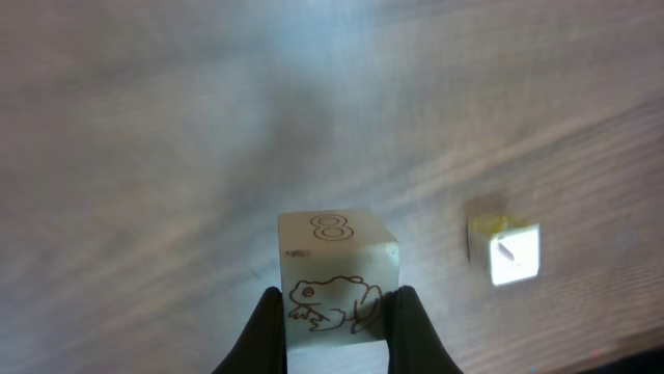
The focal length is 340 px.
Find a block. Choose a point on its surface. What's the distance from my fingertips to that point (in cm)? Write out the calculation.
Where the fingertips would meet: at (329, 307), depth ≈ 9.5 cm
Block: at (337, 243), depth ≈ 9.3 cm
Ahead = object depth - fingertip depth = 9.3 - 9.5 = -0.2 cm
Right of the fingertips ≈ 0.2 cm
Down from the fingertips ≈ -1.8 cm
Total distance = √(ahead² + right² + down²) = √((-0.2)² + 0.2² + (-1.8)²) = 1.8 cm
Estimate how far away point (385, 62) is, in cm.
19.2
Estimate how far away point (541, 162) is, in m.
0.218
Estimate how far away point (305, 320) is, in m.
0.074
